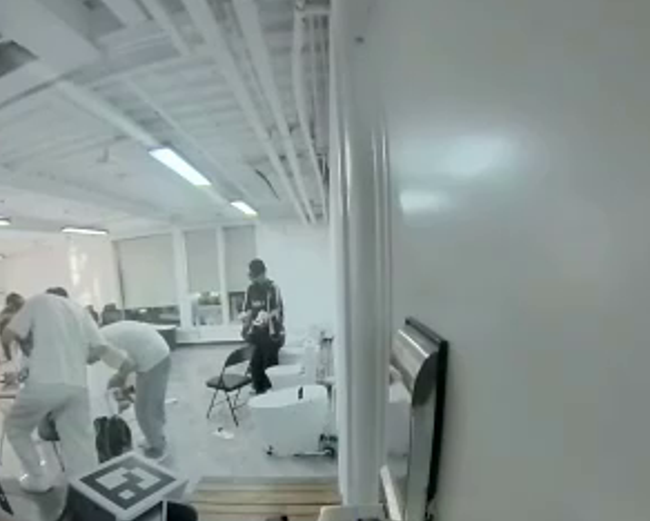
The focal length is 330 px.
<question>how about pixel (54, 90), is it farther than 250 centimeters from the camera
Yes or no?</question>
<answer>No.</answer>
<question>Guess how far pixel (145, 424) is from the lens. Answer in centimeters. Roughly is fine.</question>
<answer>Approx. 222 centimeters.</answer>
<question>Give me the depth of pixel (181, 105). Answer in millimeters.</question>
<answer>Approx. 2488 millimeters.</answer>
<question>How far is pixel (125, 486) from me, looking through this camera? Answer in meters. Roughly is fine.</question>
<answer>Approx. 0.17 meters.</answer>
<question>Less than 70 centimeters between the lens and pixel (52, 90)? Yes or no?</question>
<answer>No.</answer>
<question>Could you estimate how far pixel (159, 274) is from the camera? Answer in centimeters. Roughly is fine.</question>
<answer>Approx. 411 centimeters.</answer>
